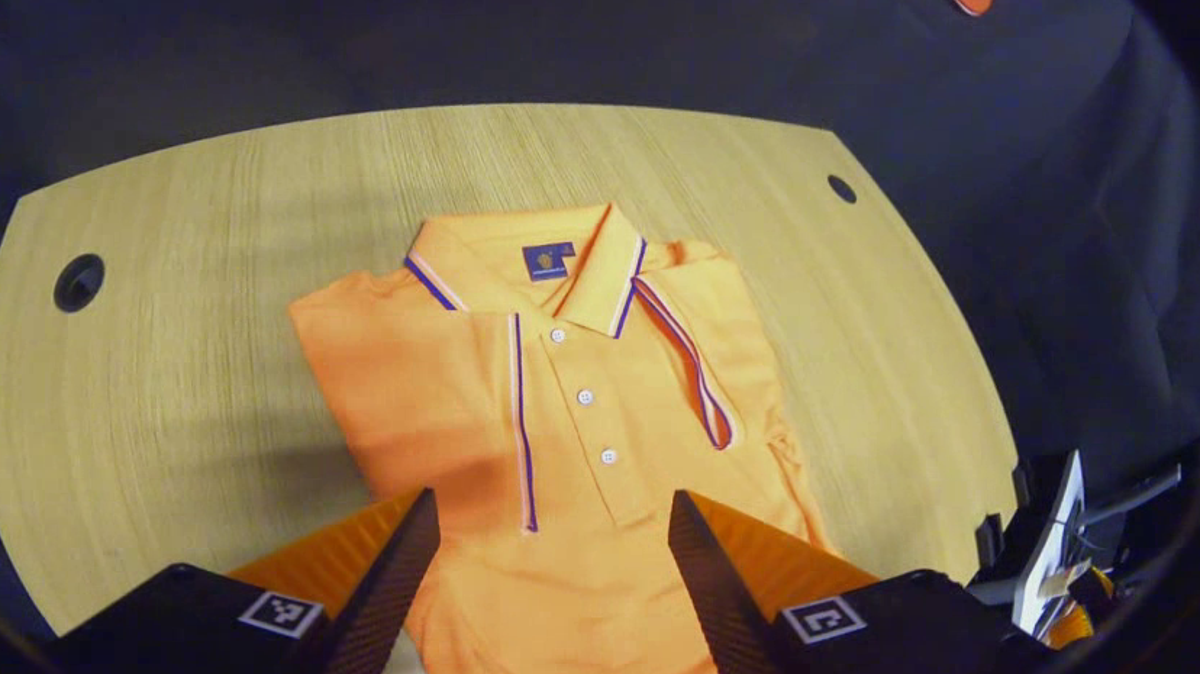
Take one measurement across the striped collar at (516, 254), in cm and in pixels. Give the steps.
Real size ≈ 17.2 cm
Opposite edges: (417, 238), (637, 274)
Apparent size = √((637 - 417)² + (274 - 238)²) = 223 px
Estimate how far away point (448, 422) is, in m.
0.272
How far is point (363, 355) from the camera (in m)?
0.279
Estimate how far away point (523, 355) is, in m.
0.310
